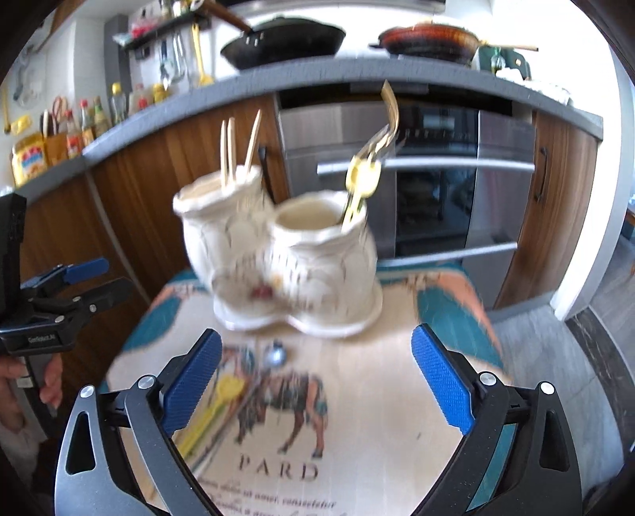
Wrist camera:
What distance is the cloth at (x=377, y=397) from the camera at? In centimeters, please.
17.3 cm.

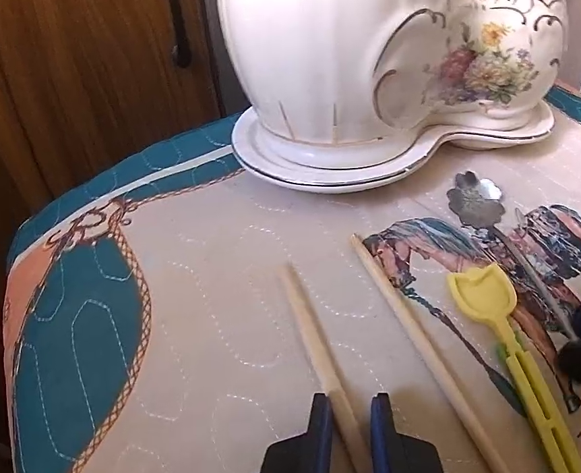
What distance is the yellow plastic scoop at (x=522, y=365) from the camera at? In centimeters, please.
11.7 cm.

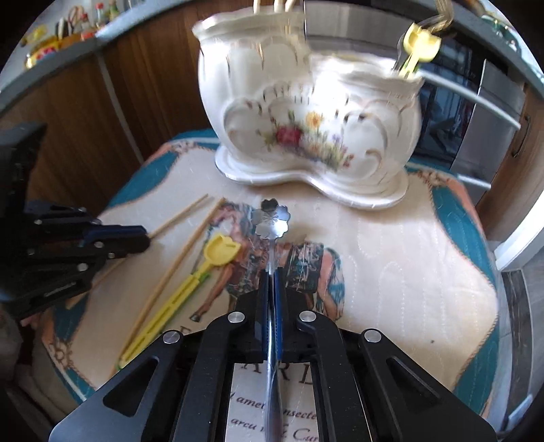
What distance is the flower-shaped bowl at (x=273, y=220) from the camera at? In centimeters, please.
14.1 cm.

